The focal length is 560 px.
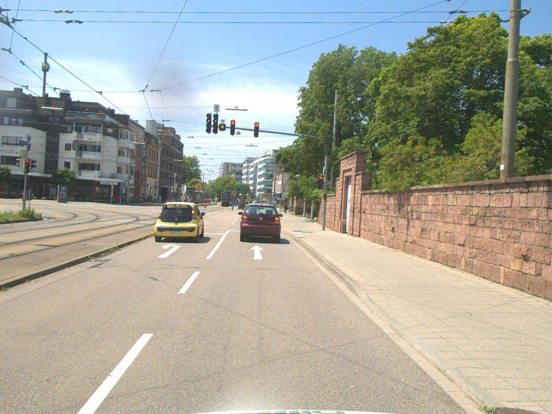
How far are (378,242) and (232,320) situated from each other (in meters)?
14.6

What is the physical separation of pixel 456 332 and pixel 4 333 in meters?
5.33

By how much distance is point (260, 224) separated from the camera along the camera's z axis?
21.5m

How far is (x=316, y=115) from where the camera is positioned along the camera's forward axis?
4494 centimetres

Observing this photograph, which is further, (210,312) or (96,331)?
(210,312)

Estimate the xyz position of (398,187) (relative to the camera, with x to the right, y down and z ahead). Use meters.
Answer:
(3.85, -0.59, 17.50)

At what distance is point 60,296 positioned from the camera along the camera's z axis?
892cm

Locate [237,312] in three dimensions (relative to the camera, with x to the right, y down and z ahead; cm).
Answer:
(-54, 140, 780)

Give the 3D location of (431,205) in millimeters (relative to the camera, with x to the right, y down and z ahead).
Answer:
(4246, -28, 15276)

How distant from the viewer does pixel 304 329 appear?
6711 mm

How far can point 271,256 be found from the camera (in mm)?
16176

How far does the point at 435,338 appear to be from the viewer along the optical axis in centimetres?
647

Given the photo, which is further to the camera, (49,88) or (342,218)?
(342,218)

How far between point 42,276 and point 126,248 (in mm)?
6472

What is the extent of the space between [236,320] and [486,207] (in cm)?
660

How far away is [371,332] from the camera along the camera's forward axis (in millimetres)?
6753

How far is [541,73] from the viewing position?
104 feet

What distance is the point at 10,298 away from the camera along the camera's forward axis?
341 inches

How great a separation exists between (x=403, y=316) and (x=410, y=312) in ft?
1.04

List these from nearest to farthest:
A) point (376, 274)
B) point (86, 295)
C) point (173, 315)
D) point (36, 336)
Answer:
point (36, 336)
point (173, 315)
point (86, 295)
point (376, 274)

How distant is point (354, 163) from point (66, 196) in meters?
61.1

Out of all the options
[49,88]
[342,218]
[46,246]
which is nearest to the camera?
[46,246]
